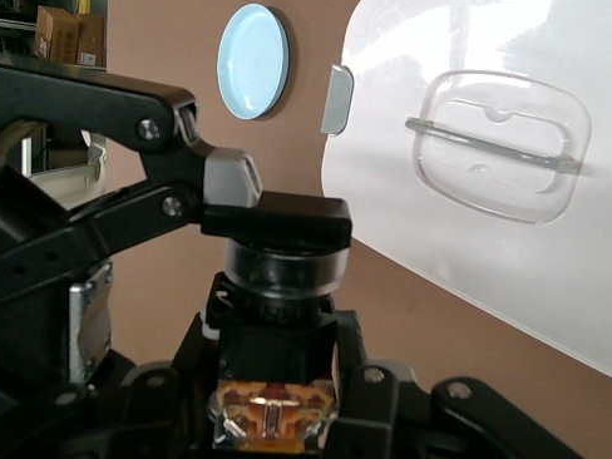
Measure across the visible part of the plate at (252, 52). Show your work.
True size ≈ 17.8 cm
Edges: (252, 4), (252, 118)
Size in the image = 118 - 4 = 114 px
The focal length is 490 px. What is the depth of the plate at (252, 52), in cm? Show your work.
Distance from the camera = focal length · true size / size in the image = 490 · 17.8 / 114 = 76.5 cm
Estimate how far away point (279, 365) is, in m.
0.13
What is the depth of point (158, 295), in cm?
109.6
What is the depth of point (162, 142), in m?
0.12
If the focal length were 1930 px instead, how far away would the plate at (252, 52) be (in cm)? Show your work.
Distance from the camera = focal length · true size / size in the image = 1930 · 17.8 / 114 = 301.4 cm
